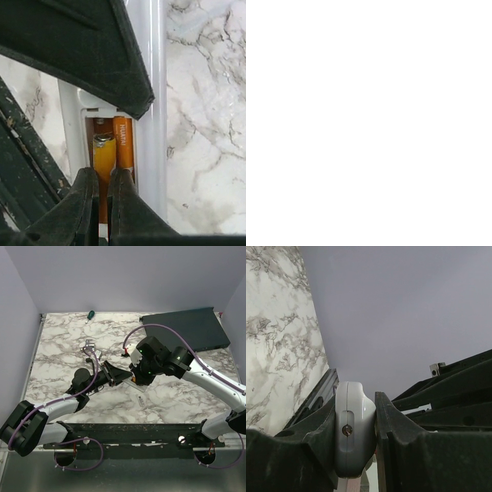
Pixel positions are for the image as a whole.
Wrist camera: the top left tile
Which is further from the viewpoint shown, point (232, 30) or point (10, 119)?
point (10, 119)

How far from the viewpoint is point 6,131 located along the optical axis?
0.373 metres

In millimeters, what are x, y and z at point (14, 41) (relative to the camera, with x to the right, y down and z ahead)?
(-40, -30, 118)

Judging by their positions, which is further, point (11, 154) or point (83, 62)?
point (11, 154)

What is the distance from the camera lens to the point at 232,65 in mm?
333

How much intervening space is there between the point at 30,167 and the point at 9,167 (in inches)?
1.03

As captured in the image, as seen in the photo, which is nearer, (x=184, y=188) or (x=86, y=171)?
(x=86, y=171)

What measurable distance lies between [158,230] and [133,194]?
0.095ft

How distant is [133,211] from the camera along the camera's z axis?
0.089 meters

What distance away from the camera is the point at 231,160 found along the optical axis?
355 millimetres

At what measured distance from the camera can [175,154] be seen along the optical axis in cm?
35.9

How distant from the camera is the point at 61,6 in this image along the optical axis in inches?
4.40

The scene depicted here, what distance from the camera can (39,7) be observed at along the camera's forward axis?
11.4cm

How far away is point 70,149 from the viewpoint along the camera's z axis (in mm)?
153

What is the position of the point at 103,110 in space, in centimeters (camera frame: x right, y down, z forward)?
(-0.8, -0.5, 13.8)

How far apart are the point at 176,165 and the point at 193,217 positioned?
2.70 inches

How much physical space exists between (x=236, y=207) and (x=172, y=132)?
0.386 feet
